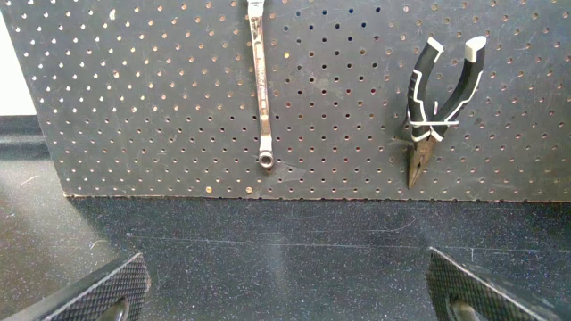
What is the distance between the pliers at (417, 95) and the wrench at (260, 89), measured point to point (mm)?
About 158 mm.

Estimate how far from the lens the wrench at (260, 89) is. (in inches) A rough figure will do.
Depth: 12 in.

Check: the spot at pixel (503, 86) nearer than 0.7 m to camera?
Yes.

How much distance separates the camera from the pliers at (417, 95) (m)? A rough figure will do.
Roughly 0.27 m.

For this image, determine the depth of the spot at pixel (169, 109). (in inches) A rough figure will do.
Its depth is about 13 in.

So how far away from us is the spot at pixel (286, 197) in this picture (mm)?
Close to 366 mm.

